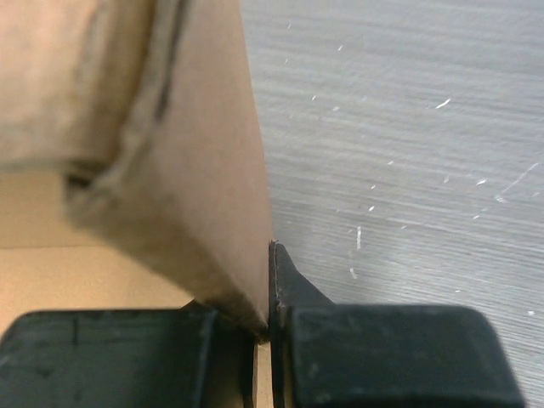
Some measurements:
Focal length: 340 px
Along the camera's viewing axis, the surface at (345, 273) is 23.8 cm out.
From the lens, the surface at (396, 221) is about 24.7 cm away.
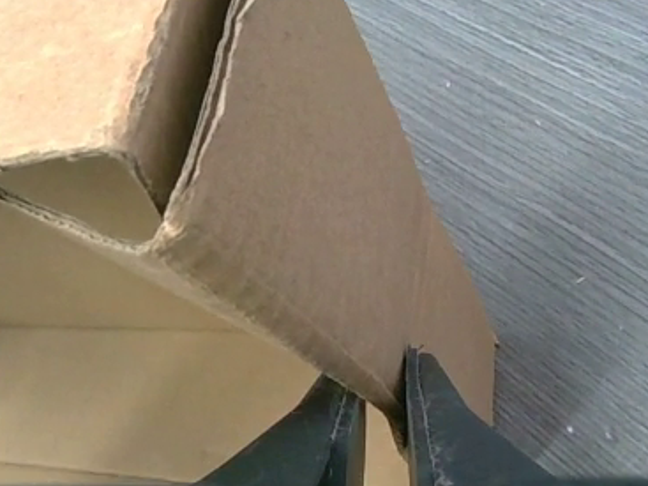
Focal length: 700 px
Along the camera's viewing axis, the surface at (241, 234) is 8.4 cm out.
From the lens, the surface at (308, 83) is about 10.2 cm away.
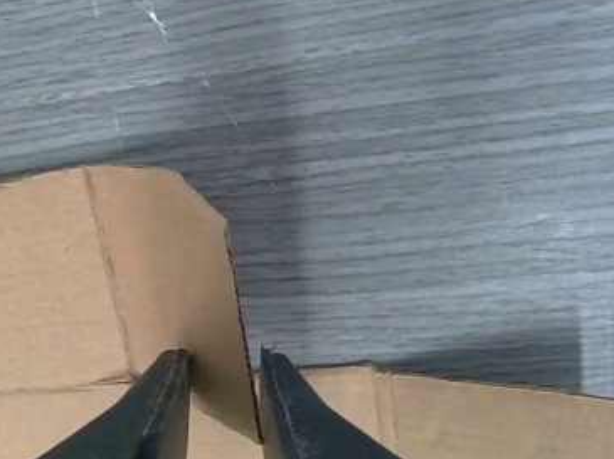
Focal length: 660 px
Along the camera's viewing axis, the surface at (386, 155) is 15.9 cm out.
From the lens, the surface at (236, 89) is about 15.8 cm away.
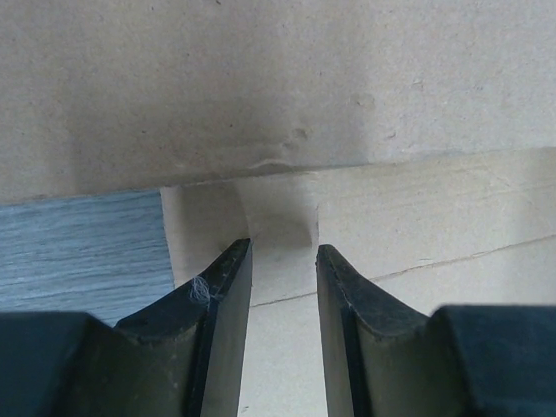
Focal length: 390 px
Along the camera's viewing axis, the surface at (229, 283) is 10.0 cm out.
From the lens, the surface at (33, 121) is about 6.5 cm away.
